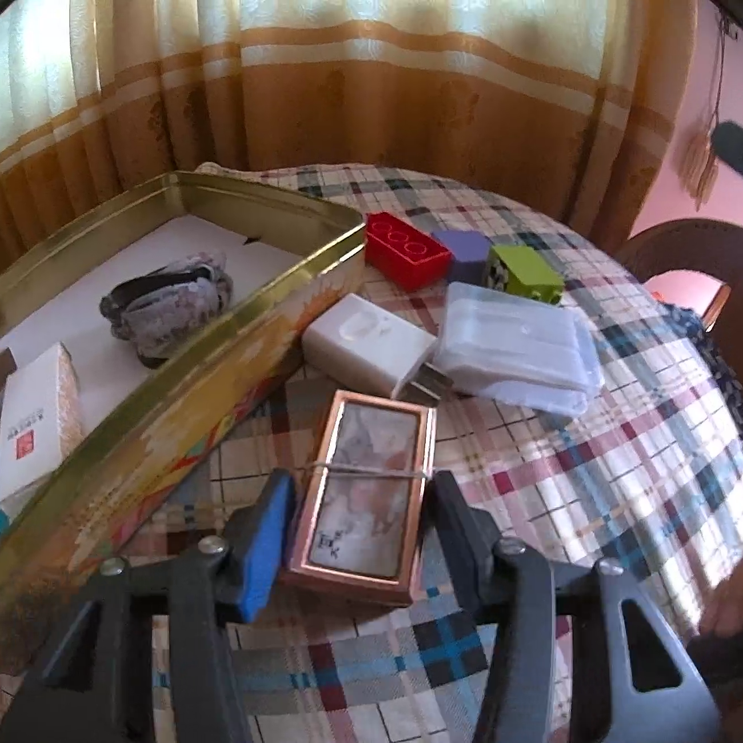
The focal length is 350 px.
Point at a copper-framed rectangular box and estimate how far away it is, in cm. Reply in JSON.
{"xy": [360, 422], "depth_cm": 11.6}
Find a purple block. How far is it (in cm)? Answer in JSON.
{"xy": [471, 246], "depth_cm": 19.8}
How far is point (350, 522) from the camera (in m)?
0.096
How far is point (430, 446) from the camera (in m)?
0.112
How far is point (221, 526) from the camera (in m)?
0.114
